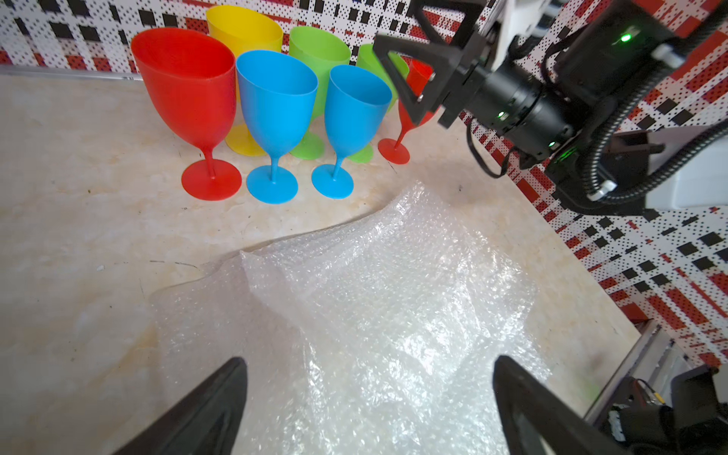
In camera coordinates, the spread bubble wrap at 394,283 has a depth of 36cm.
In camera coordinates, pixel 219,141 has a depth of 30cm.
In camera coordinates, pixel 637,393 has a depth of 39cm.
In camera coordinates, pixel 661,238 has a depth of 51cm.
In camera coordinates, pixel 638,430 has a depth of 33cm.
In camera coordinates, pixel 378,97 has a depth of 36cm.
